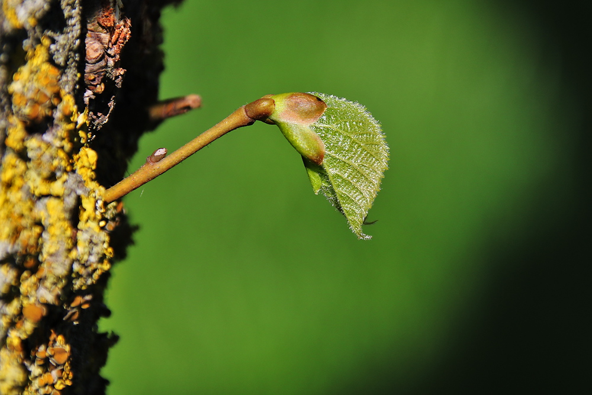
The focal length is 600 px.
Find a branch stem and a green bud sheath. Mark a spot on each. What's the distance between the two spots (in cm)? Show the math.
Branch stem: at (190, 147), depth ≈ 7.1 cm
Green bud sheath: at (300, 122), depth ≈ 7.3 cm
Gap across the image ≈ 1.3 cm
Depth gap = 7.3 - 7.1 = 0.2 cm
Straight-line distance = √(gap across the image² + depth gap²) = √(1.3² + 0.2²) = 1.3 cm
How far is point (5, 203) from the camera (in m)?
0.06
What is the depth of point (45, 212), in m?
0.07
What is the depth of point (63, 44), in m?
0.07
